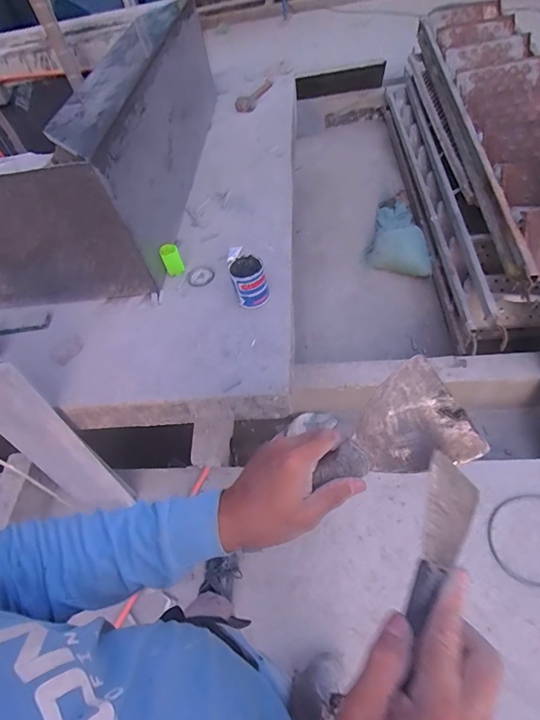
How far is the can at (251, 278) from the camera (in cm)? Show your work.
Edges: (241, 255), (257, 308)
Real size ~ 16.4 cm
Size in the image = sqrt((257 - 241)**2 + (308 - 255)**2) = 55 px
Focal length ~ 390 px
Distance from the camera = focal length * real size / size in the image = 390 * 16.4 / 55 = 116.3 cm
